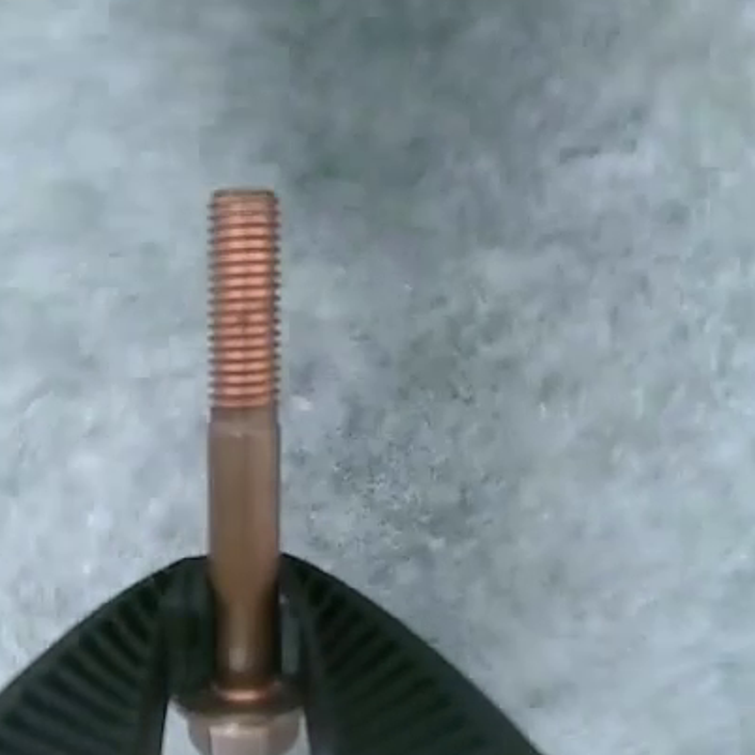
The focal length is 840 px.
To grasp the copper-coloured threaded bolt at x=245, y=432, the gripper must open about 0.4in.
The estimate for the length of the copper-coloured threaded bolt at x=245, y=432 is 2.8in.
